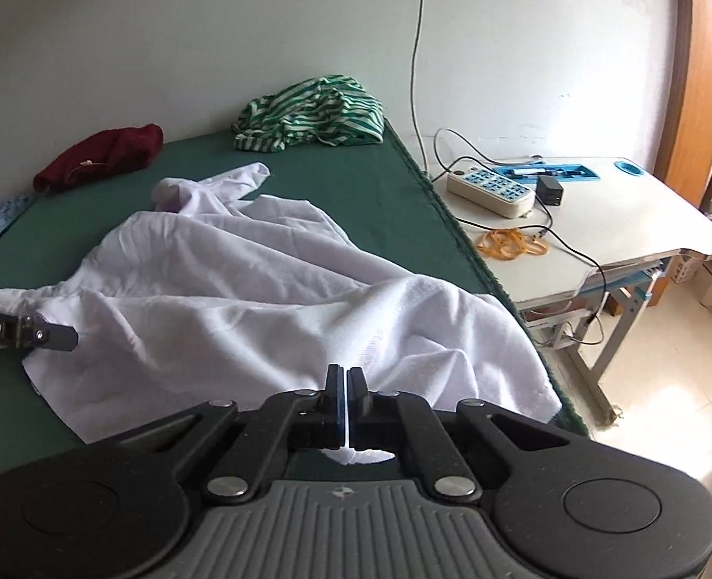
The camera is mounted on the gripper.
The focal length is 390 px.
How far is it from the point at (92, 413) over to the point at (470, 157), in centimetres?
approx 88.5 cm

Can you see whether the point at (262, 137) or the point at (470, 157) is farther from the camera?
Probably the point at (470, 157).

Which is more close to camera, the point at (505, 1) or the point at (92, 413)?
The point at (92, 413), I think.

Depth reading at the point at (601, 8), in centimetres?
The depth is 63.0 cm.

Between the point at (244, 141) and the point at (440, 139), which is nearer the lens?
It's the point at (244, 141).

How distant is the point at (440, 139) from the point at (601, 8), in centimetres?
That's roughly 59.3 cm.

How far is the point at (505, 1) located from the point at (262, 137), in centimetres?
Best guess: 62.3 cm.

